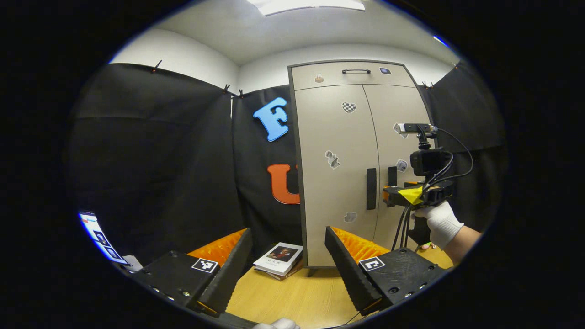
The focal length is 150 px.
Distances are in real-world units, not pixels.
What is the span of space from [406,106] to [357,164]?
12.60 inches

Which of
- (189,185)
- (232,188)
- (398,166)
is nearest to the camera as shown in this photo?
(398,166)

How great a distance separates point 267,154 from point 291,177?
0.247m

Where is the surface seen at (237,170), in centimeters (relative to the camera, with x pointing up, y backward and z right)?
(-2.8, -103.0, -39.1)

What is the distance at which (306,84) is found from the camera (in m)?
0.456

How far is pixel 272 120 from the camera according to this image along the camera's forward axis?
0.998 metres

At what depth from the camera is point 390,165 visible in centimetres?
40.1

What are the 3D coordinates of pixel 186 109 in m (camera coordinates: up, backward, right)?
(0.369, -0.613, -0.586)

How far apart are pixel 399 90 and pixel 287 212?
1.027 meters

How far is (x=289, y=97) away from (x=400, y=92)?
0.796 m

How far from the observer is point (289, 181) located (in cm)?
97.9

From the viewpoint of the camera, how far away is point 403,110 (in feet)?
1.195

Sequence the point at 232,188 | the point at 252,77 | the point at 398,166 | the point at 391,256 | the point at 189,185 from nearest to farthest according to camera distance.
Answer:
the point at 391,256
the point at 398,166
the point at 189,185
the point at 232,188
the point at 252,77

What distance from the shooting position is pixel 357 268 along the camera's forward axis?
0.209 feet

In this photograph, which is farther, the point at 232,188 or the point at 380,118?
the point at 232,188

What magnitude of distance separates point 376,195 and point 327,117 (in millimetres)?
325

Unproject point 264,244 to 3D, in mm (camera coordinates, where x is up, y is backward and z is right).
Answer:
(-722, -1027, -212)

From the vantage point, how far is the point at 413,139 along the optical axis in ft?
1.175

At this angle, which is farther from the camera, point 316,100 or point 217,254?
point 316,100

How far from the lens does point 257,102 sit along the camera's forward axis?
1.018m

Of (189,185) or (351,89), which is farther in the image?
(189,185)

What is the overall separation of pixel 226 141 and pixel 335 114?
30.33 inches

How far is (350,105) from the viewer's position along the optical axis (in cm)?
42.4
